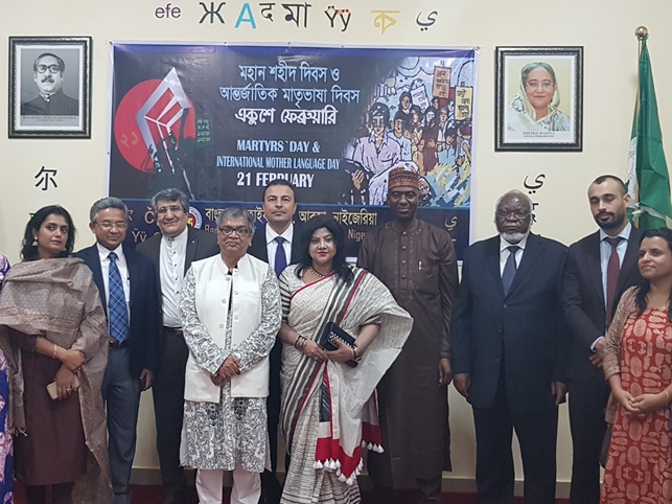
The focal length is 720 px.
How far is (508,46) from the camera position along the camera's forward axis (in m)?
4.38

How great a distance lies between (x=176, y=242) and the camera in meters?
3.93

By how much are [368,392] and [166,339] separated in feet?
3.63

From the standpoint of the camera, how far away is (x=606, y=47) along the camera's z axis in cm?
438

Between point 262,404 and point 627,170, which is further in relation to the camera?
point 627,170

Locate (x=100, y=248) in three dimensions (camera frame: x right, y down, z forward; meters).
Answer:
(-1.21, -0.02, 3.65)

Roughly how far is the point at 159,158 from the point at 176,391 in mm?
1471

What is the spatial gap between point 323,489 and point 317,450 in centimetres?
21

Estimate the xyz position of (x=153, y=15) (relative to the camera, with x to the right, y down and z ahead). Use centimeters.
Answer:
(-114, -148, 440)

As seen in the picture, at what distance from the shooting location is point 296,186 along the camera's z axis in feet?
14.5

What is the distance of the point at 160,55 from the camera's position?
4.39 m

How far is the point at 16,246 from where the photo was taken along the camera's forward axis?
446 cm

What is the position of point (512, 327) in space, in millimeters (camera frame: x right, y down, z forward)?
(862, 369, 3554)

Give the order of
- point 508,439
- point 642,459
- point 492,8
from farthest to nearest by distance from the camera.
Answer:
point 492,8
point 508,439
point 642,459

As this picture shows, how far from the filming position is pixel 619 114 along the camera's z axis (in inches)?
173

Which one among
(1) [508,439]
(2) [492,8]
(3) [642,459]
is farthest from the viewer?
(2) [492,8]

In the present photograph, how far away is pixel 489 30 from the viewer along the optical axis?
14.4ft

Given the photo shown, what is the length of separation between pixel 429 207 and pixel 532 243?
2.90 ft

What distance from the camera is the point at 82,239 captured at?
14.7 feet

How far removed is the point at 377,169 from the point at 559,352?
1.55 meters

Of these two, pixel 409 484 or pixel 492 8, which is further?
pixel 492 8

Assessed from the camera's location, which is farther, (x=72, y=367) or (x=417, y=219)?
(x=417, y=219)

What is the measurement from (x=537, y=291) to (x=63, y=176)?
291cm
